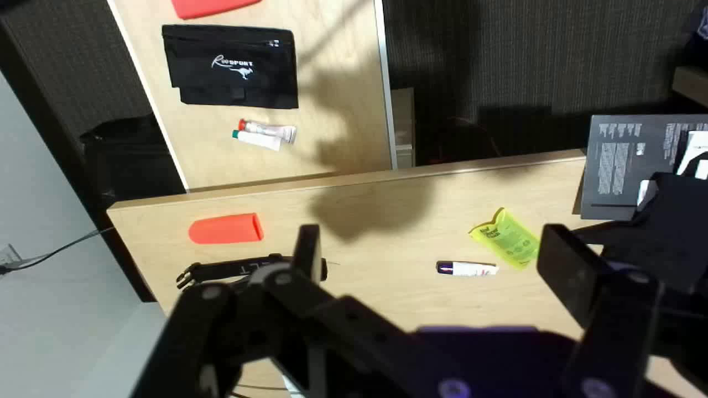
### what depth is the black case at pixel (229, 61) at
The black case at pixel (229, 61) sits about 530 millimetres away.

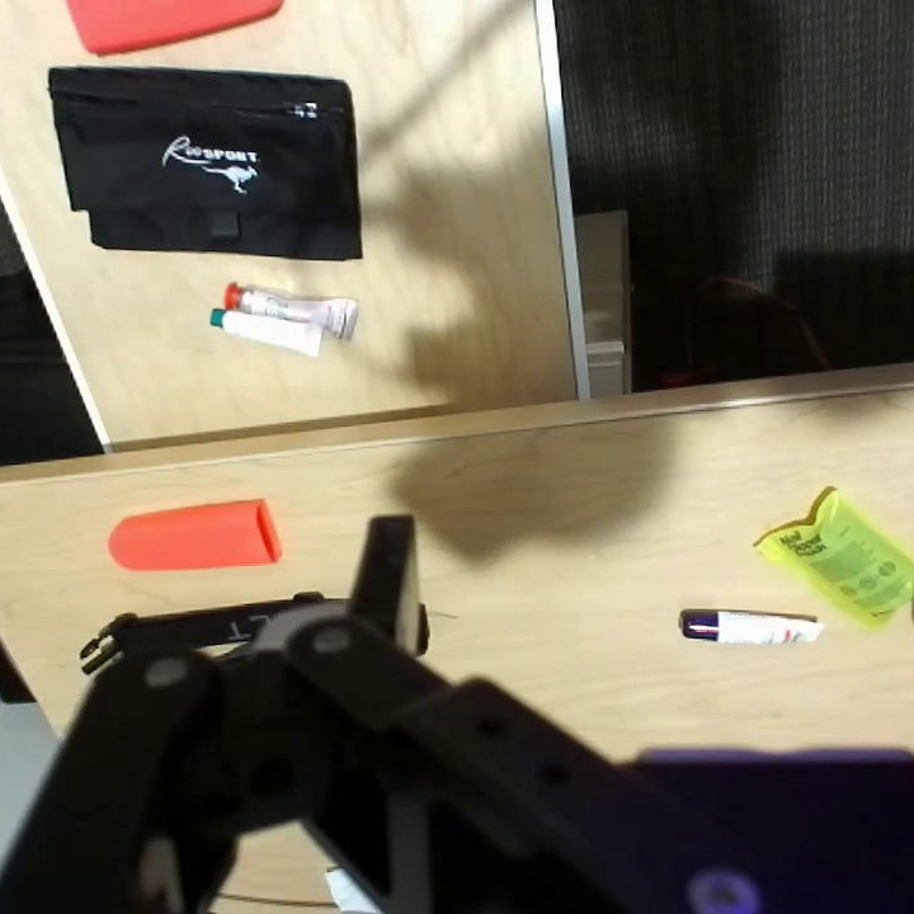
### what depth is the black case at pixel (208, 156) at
The black case at pixel (208, 156) sits about 532 millimetres away.

